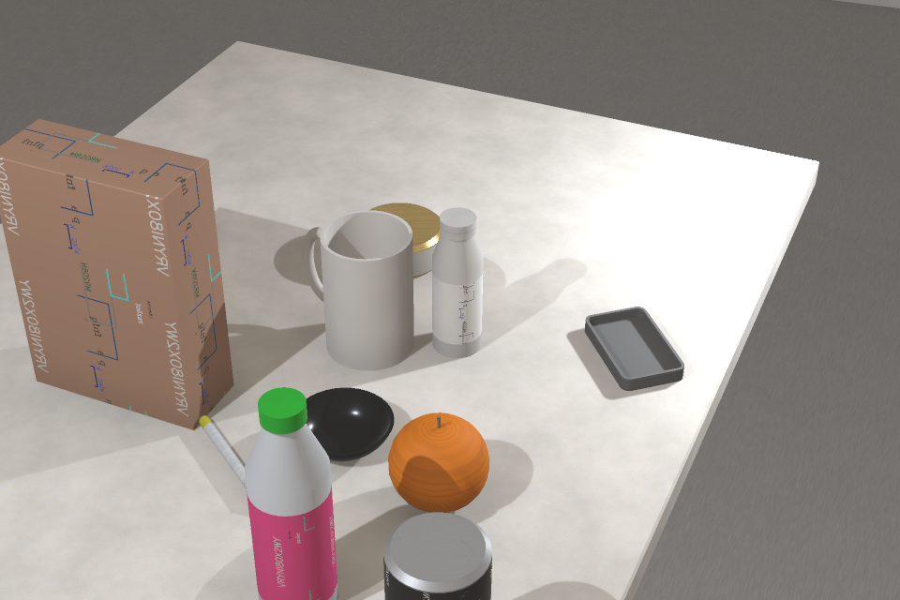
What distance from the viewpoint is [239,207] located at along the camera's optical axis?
1.381 meters

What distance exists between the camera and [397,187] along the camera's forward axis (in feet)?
4.640

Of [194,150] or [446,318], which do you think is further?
[194,150]

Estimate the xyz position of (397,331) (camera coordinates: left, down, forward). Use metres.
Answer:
(0.044, 0.026, 1.161)

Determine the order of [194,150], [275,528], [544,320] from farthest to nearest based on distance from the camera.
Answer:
[194,150] > [544,320] > [275,528]

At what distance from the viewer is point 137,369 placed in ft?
3.604

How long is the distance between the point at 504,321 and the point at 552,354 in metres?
0.062

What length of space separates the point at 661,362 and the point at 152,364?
421 mm

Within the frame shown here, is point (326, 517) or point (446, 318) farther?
point (446, 318)

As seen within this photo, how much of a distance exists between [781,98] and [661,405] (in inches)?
87.62

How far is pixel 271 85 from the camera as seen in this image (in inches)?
62.69

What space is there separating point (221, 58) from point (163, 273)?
26.74 inches

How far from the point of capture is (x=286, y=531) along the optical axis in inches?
35.23

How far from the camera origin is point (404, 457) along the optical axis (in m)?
1.005

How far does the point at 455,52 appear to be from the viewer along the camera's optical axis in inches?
133.84

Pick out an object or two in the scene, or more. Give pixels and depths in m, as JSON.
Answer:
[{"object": "mug", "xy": [365, 288], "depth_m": 1.124}, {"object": "bowl", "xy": [349, 422], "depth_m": 1.115}]

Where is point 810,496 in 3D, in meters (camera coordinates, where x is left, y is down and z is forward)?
(-0.557, 0.303, 2.156)

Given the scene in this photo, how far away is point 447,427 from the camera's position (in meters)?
1.013
